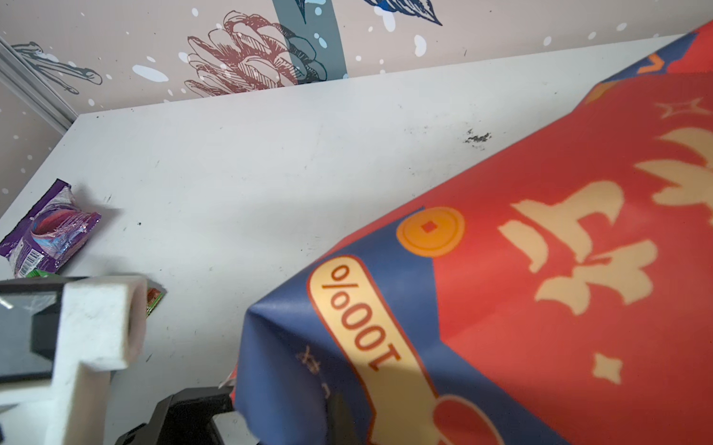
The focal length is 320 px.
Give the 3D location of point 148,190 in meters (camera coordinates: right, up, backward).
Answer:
(-0.320, 0.046, -0.462)

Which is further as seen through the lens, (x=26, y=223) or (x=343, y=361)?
(x=26, y=223)

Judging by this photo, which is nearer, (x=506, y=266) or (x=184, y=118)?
(x=506, y=266)

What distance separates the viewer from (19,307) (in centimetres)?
9.4

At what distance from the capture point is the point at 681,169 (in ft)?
0.313

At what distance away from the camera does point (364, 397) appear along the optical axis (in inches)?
3.62

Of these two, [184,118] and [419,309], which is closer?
[419,309]

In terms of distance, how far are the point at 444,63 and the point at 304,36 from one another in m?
0.214

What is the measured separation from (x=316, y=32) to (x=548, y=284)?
1.612ft

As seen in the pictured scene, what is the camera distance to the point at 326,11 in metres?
0.453

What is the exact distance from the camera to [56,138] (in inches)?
25.51

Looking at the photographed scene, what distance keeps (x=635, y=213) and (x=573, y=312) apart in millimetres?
29

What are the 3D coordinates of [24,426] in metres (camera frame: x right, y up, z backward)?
(-0.120, -0.069, -0.104)

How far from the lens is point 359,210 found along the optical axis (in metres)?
0.372

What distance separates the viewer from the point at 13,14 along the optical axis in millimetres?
491

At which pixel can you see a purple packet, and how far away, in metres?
[49, 231], 0.386 metres

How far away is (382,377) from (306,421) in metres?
0.026

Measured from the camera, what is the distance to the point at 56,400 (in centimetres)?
9.4
